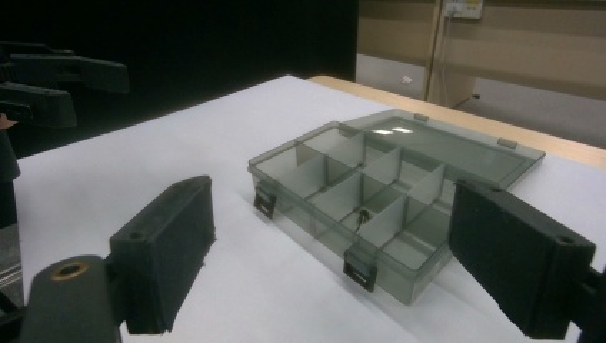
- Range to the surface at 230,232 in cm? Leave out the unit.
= 29.2
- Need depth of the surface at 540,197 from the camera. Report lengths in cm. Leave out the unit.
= 30.5
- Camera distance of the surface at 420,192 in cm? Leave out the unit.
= 27.4
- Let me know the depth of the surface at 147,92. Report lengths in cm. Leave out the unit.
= 80.9
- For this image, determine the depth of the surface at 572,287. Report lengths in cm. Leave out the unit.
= 6.4
